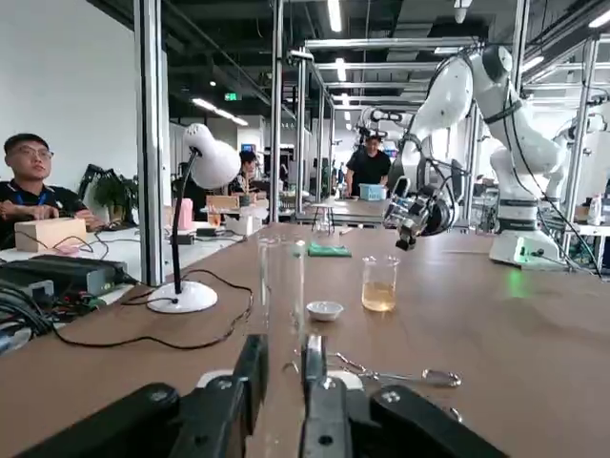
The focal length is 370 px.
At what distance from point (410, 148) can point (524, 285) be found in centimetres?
46.2

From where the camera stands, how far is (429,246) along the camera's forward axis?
147.5 cm

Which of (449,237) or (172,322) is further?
(449,237)

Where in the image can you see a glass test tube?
(284, 305)

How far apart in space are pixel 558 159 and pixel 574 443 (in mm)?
963

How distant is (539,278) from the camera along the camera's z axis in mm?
1028

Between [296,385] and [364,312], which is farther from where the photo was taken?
[364,312]

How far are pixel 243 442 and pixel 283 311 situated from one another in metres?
0.04

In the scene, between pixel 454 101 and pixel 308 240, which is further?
pixel 308 240

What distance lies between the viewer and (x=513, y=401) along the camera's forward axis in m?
0.45

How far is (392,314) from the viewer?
729mm

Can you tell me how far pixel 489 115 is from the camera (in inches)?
44.78

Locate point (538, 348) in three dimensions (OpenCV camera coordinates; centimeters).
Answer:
(37.6, 18.5, 59.2)

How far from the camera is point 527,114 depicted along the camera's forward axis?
1.12 metres

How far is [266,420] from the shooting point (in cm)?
14.8

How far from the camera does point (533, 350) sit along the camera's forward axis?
1.917 feet

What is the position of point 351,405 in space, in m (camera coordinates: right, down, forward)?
(0.013, 0.049, 0.105)

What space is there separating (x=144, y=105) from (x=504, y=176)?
3.529 ft
